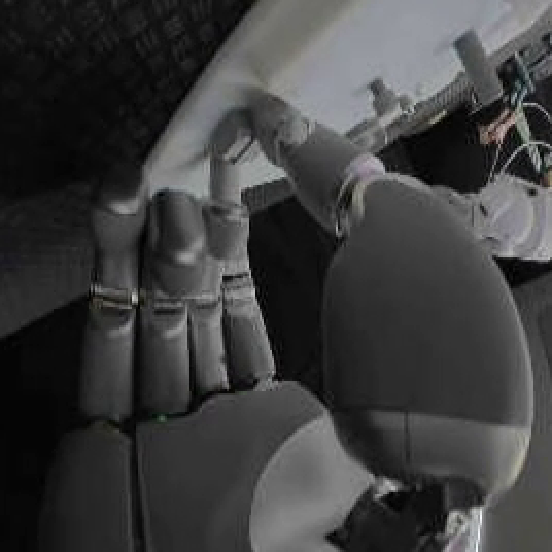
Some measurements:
Query: Which would the camera see as farther away: point (165, 48) or point (62, 221)?
Result: point (62, 221)
Query: Between point (143, 50) and point (330, 91), which is nearer the lens?
Result: point (143, 50)
Query: Tell me the distance between point (62, 221) and point (330, 91). No need to be exact.
Result: 0.13 meters
Query: How far into the scene is point (225, 124), counting from the camera? No need to be exact.
Result: 0.11 meters
Query: Point (25, 223) is it farther from camera than point (93, 104)? Yes or no?
Result: yes
Query: In three-dimensional space, how far apart are point (143, 50) and point (93, 104)? No need to be exact.
Result: 0.02 meters
